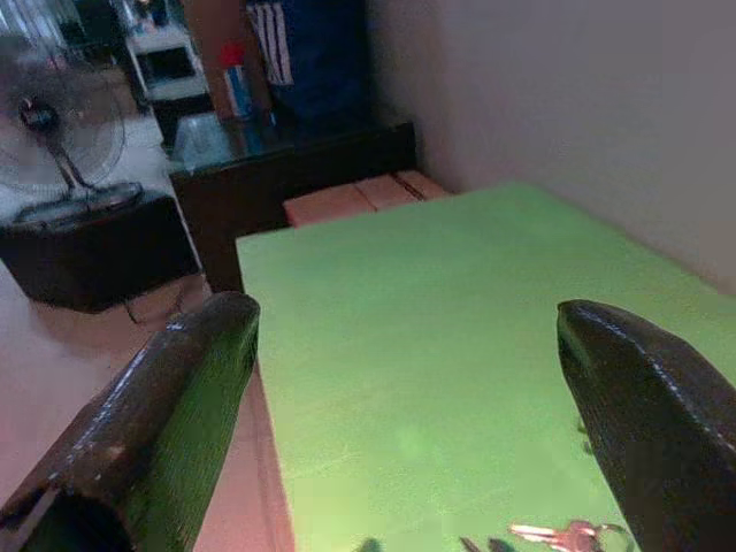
the spot at <569, 220> depth value: 61.7cm
real distance the spot at <569, 220> to the spot at <715, 511>: 60.8cm
the spot at <636, 296> range from camera: 47.8cm
real distance the spot at <171, 178> to the spot at <357, 338>: 60.7cm
the spot at <357, 338> observed depth: 44.9cm
the spot at <137, 360> z-depth: 7.0cm
